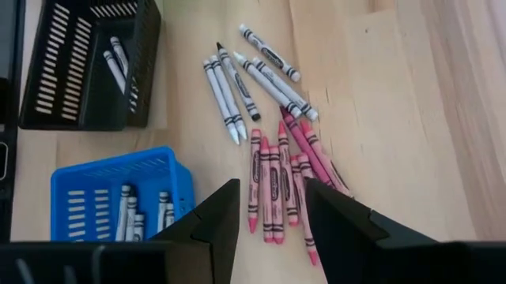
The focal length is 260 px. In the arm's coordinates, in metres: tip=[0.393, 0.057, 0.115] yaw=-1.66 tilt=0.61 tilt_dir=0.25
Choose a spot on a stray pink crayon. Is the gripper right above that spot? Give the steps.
Stray pink crayon: at (287, 177)
Going straight down, the gripper lands at: (293, 192)
Offset right in the picture ≈ -0.005 m
Offset up in the picture ≈ 0.014 m
Picture right, in the arm's axes = (cos(yaw), sin(yaw)) = (cos(-1.66), sin(-1.66)) = (-0.089, -0.996)
Picture up, in the arm's axes = (-sin(yaw), cos(yaw)) = (0.996, -0.089)
Move = offset right × picture right + offset up × picture up = -0.005 × (-0.089, -0.996) + 0.014 × (0.996, -0.089) = (0.014, 0.004) m
Goal = tip + move = (0.393, 0.057) + (0.014, 0.004) = (0.407, 0.061) m
Distance to move = √(0.014² + 0.004²) = 0.015 m
Lined up (within 0.02 m)? 0.015 < 0.02, so yes
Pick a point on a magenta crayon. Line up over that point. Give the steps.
Magenta crayon: at (278, 229)
Going straight down, the gripper lands at: (293, 192)
Offset right in the picture ≈ -0.014 m
Offset up in the picture ≈ -0.029 m
Picture right, in the arm's axes = (cos(yaw), sin(yaw)) = (cos(-1.66), sin(-1.66)) = (-0.089, -0.996)
Picture up, in the arm's axes = (-sin(yaw), cos(yaw)) = (0.996, -0.089)
Move = offset right × picture right + offset up × picture up = -0.014 × (-0.089, -0.996) + (-0.029) × (0.996, -0.089) = (-0.028, 0.017) m
Goal = tip + move = (0.393, 0.057) + (-0.028, 0.017) = (0.365, 0.074) m
Distance to move = √((-0.028)² + 0.017²) = 0.033 m
Lined up before the move (within 0.02 m)? 0.033 ≥ 0.02, so no
